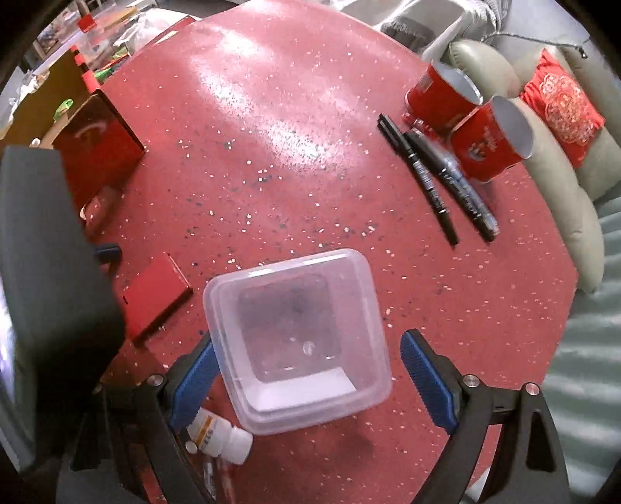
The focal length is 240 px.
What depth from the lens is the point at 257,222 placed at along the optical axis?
16.7 cm

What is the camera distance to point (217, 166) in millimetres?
167

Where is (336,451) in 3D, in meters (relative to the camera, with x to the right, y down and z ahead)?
(0.020, 0.158, 0.157)

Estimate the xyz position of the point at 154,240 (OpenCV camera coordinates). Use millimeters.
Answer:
(-121, -19, 154)

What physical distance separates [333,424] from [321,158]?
213 millimetres

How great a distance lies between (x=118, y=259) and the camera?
147 mm

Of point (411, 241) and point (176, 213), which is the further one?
point (411, 241)

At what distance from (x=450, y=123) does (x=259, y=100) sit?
0.191 meters

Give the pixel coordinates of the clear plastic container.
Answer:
(296, 337)

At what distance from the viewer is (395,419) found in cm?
16.7

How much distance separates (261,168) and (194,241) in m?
0.075

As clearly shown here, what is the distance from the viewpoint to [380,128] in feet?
0.627

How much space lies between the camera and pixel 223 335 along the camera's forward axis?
92mm

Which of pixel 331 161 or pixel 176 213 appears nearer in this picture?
pixel 176 213

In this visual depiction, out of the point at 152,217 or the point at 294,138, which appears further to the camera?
the point at 294,138

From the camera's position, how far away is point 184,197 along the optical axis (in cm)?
16.1

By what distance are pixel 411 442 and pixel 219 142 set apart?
0.319m

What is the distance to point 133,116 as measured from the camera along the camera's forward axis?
0.520 ft
